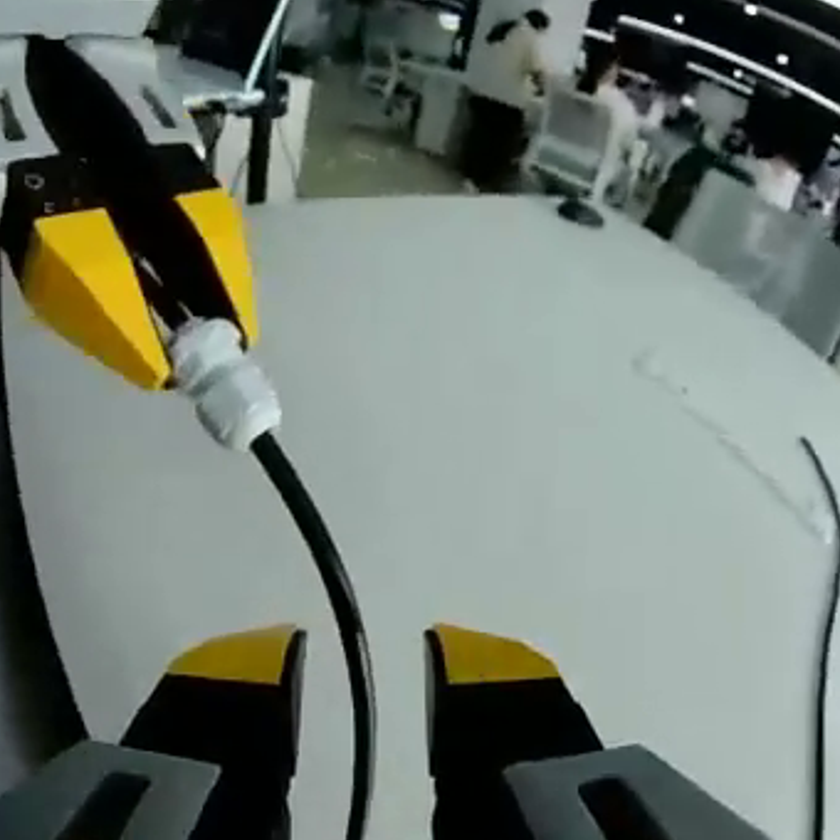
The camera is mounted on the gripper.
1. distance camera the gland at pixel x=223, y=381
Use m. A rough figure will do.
roughly 0.12 m
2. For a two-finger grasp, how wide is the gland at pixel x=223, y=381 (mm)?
roughly 18 mm
